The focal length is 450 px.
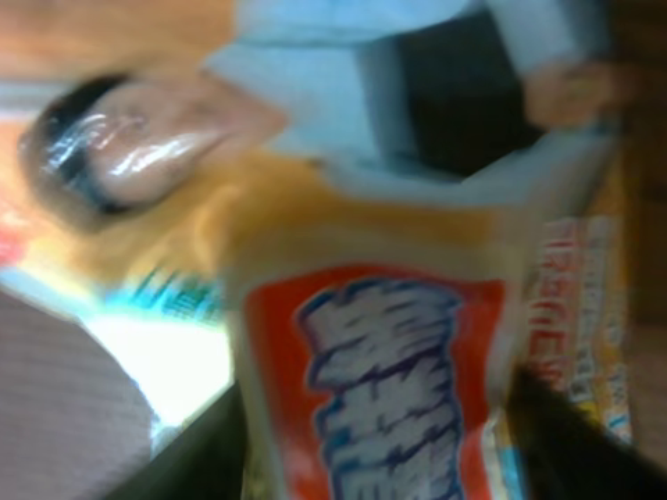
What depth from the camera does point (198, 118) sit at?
0.097 metres

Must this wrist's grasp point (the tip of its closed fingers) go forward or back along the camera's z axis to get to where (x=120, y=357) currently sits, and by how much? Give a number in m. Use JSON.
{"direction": "forward", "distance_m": 0.028}

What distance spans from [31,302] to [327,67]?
0.098 meters

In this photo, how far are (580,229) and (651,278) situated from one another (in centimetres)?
2.3

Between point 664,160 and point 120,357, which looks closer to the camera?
point 664,160

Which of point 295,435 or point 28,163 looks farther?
point 28,163

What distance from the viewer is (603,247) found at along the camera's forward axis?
9.8cm

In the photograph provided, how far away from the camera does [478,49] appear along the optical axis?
0.091 meters

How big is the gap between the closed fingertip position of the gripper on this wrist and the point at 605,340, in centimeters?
5.9

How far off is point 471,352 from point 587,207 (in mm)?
45

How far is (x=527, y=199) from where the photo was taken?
0.316 feet

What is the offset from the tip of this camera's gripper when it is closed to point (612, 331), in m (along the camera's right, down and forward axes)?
(0.059, -0.015, 0.007)

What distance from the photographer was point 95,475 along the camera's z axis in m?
0.138

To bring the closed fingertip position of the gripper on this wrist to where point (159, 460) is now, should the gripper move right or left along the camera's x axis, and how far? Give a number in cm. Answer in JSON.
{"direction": "left", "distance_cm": 3.2}

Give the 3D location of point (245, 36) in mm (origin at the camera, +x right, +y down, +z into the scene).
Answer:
(-18, -44, 94)

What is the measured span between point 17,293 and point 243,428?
0.078 metres

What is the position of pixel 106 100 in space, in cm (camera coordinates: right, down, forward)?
(-4.8, -3.2, 10.0)

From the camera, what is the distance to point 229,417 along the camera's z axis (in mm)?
81

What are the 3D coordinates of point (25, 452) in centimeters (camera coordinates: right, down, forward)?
(-9.0, 5.9, 13.8)

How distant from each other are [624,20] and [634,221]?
43mm

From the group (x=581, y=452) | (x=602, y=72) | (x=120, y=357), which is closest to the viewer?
(x=581, y=452)

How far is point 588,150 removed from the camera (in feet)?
0.305

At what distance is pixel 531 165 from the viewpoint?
0.095m

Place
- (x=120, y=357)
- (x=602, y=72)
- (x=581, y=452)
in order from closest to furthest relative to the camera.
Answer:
(x=581, y=452) → (x=602, y=72) → (x=120, y=357)

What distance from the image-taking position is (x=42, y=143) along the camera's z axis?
0.105 m

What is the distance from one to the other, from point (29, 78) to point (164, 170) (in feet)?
0.118
